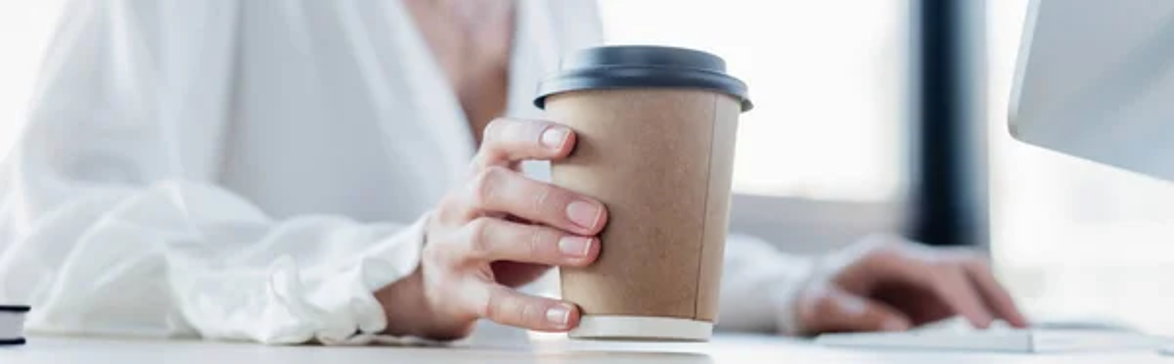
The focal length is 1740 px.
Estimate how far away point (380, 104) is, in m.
1.238
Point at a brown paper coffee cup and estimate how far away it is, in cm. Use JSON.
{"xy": [650, 184], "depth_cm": 75.2}
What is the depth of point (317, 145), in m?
1.228
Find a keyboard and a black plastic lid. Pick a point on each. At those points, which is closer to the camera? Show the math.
Keyboard: at (1000, 339), depth ≈ 89.1 cm
Black plastic lid: at (642, 71), depth ≈ 74.6 cm
Comparison: 74.6 < 89.1
Closer: black plastic lid
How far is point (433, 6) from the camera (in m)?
1.328
